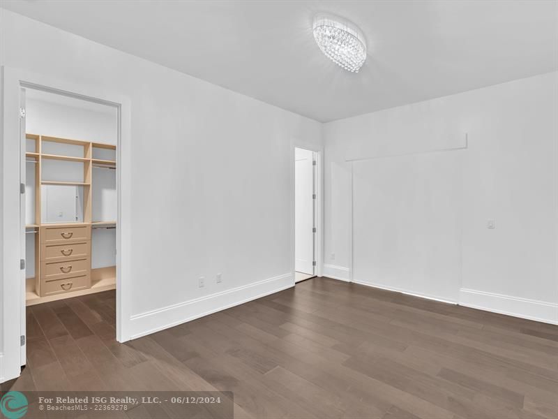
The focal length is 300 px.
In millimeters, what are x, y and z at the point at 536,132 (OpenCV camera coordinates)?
(2955, -886, 3430)

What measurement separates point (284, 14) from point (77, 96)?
6.37 feet

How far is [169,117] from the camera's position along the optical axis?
3.24 metres

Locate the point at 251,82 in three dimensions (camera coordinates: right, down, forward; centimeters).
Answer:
(-33, -154, 363)

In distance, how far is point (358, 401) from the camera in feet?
6.68

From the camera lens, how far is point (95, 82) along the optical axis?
8.94ft

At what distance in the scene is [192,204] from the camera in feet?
11.4

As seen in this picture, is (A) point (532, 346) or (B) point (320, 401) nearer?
(B) point (320, 401)

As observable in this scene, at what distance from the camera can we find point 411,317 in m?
3.57

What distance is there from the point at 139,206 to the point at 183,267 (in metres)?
0.86

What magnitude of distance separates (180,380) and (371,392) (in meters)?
1.42

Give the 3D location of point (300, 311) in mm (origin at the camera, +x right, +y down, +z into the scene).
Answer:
(275, 1280, 3736)

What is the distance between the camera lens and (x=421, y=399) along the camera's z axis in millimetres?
2055

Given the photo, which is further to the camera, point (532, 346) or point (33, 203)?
point (33, 203)

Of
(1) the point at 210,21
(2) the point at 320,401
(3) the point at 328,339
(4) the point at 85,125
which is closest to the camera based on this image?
(2) the point at 320,401

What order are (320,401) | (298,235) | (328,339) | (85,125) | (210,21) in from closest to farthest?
(320,401) → (210,21) → (328,339) → (85,125) → (298,235)

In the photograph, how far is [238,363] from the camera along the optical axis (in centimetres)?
253

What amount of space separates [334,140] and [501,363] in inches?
153

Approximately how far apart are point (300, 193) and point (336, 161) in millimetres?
936

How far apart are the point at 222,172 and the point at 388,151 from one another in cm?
262

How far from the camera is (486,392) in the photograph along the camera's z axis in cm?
213

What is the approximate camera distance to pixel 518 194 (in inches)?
139

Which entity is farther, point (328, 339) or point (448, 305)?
point (448, 305)
